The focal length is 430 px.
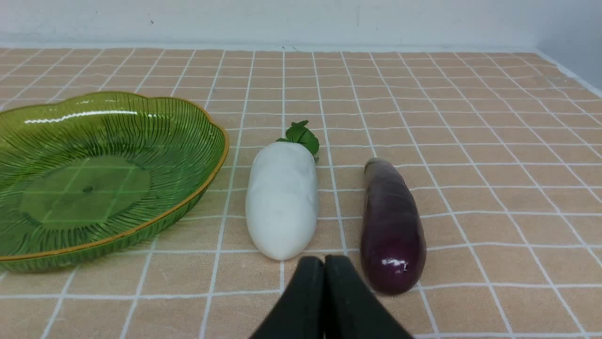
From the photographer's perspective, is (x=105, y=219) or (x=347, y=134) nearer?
(x=105, y=219)

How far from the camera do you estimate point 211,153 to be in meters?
0.386

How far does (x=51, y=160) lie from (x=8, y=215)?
76mm

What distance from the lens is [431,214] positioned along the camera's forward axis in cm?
36.9

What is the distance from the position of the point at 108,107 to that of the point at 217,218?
18.4 centimetres

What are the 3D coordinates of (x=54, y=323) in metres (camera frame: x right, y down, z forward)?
(-0.161, 0.092, 0.270)

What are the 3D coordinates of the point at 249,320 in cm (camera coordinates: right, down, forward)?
(-3.9, 9.3, 27.7)

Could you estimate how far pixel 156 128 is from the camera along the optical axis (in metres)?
0.440

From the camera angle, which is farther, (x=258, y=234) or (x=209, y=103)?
(x=209, y=103)

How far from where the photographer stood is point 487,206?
381mm

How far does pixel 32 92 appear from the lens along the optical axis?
0.547 m

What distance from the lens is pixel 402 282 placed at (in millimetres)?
279

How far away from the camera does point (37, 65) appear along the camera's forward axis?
62.0 centimetres

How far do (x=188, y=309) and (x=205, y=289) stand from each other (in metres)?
0.018

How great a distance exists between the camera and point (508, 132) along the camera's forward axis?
0.499 m

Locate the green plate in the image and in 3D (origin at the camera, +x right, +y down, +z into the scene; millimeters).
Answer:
[99,174], at (-198, -2, 403)

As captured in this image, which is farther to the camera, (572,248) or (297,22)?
(297,22)

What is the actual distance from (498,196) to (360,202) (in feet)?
0.422
